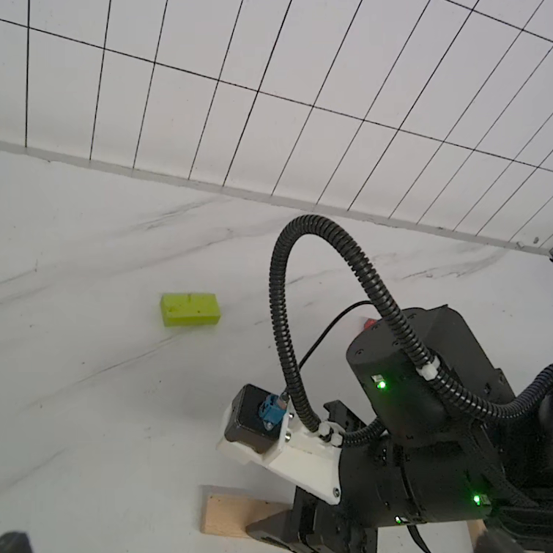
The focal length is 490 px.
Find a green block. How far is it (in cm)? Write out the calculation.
Location: (189, 308)
Edge pixels: (160, 310), (220, 310)
Size in the image = 220 − 160 = 60 px
Physical size ≈ 6.3 cm
Distance = focal length × physical size ÷ size in the image = 490 × 6.3 ÷ 60 = 51.5 cm
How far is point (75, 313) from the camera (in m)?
0.487
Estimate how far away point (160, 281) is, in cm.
54.6
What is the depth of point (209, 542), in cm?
40.6
